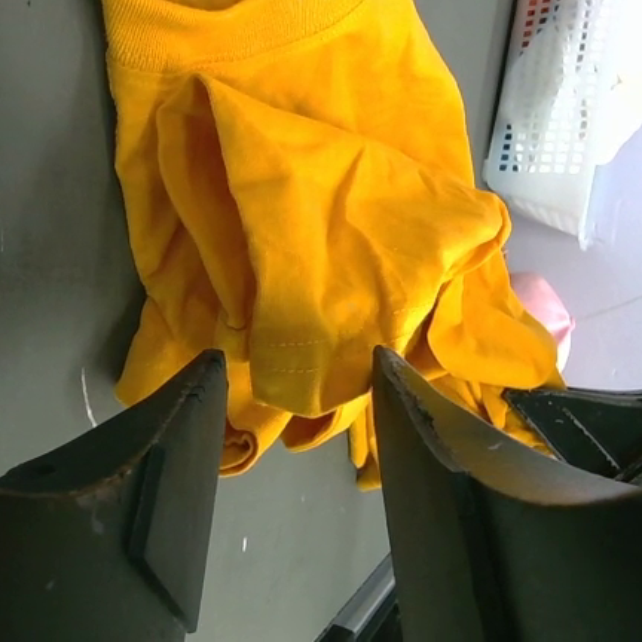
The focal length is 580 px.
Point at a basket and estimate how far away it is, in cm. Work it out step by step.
Location: (541, 165)
Edge pixels: (506, 68), (610, 87)
Apparent size = √((610 - 506)² + (87 - 68)²) = 106 px
Physical size ≈ 10.2 cm
Depth = focal length · physical size / apparent size = 580 · 10.2 / 106 = 55.8 cm
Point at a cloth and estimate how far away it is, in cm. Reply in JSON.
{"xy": [309, 222], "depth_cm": 15.6}
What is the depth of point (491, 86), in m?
0.577
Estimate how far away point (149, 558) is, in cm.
7.5
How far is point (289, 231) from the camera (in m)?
0.149
